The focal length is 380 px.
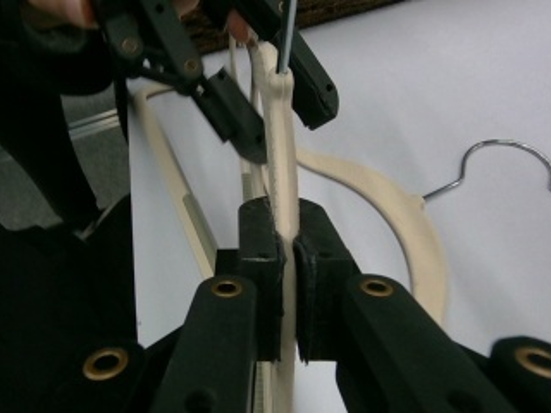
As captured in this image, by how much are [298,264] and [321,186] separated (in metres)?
0.158

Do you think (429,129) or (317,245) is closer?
(317,245)

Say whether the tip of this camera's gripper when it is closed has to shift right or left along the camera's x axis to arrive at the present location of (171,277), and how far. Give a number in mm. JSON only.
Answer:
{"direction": "left", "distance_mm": 60}

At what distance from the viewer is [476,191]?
8.76 inches

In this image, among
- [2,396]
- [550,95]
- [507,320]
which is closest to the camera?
[507,320]

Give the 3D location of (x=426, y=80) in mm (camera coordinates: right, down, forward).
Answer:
(110, -93, 282)

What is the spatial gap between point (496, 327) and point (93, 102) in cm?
130.5

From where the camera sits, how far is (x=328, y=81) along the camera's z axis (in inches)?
5.97

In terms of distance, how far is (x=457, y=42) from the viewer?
0.996ft

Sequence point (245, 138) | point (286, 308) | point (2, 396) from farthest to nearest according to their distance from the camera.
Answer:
point (2, 396)
point (245, 138)
point (286, 308)

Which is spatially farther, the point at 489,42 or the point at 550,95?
the point at 489,42

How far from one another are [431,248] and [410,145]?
0.250 feet

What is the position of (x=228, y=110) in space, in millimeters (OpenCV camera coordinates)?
(-18, -36, 142)

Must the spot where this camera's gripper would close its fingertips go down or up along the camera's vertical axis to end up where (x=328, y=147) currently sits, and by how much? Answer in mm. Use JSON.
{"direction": "up", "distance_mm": 47}

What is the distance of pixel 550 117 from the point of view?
0.812 feet

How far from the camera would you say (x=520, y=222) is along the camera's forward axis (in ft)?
0.685

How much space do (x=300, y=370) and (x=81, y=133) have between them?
116.2 cm

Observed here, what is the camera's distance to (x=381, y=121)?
26.4cm

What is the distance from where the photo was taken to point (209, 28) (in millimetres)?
315

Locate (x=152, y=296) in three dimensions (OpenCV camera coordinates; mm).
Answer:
(-70, 51, 206)

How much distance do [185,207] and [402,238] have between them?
13.1cm

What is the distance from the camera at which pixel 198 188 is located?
248mm

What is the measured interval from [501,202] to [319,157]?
10.6 centimetres

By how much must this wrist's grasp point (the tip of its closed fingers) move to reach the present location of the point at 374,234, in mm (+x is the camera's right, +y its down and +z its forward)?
(55, 9, 101)

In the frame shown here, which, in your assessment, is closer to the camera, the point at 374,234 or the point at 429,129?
the point at 374,234

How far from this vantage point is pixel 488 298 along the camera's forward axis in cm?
18.7

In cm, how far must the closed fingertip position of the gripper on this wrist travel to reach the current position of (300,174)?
13.6
